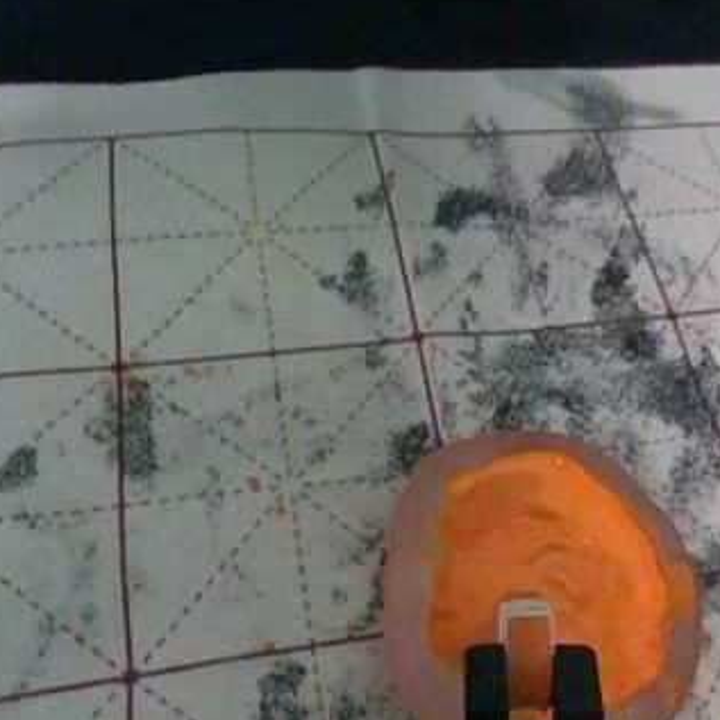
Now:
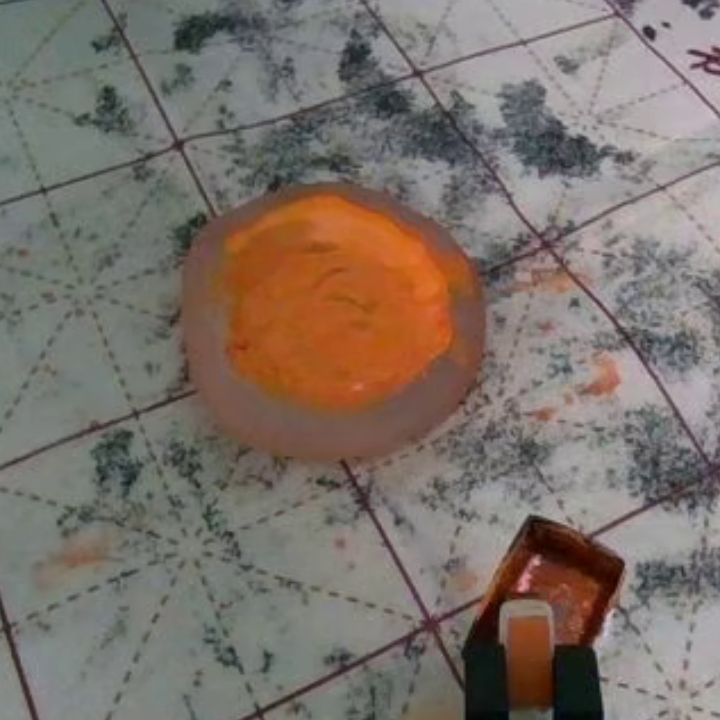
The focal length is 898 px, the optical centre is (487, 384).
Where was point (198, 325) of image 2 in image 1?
[404, 574]
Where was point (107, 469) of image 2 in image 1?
[272, 708]
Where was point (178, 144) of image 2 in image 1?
[417, 336]
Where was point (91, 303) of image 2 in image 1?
[295, 502]
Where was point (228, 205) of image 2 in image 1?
[453, 423]
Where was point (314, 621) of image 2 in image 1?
out of view
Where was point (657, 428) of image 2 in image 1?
out of view
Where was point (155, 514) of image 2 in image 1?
out of view
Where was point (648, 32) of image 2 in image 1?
out of view
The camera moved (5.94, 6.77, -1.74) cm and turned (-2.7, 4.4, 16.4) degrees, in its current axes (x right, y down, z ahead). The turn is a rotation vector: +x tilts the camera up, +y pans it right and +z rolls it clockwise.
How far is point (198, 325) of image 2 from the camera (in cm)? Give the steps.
In image 1: (404, 574)
Lens distortion: small
With the camera's turn undone = (404, 574) rotated by (2.7, -4.4, -16.4) degrees = (387, 557)
Disparity in y = 557 - 325 = 232 px
Pixels from centre = 557 - 384 = 173 px
Depth = (focal length · move down - pixels from centre · move ahead) / disparity = (898 · 6.77 - 173 · (-1.74)) / 232 = (6079.46 - (-301.02)) / 232 = 6380.48 / 232 = 27.5 cm
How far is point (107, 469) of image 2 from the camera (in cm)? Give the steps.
In image 1: (272, 708)
Lens distortion: small
With the camera's turn undone = (272, 708) rotated by (2.7, -4.4, -16.4) degrees = (298, 724)
Disparity in y = 724 - 469 = 255 px
Pixels from centre = 724 - 384 = 340 px
Depth = (focal length · move down - pixels from centre · move ahead) / disparity = (898 · 6.77 - 340 · (-1.74)) / 255 = (6079.46 - (-591.6)) / 255 = 6671.06 / 255 = 26.2 cm
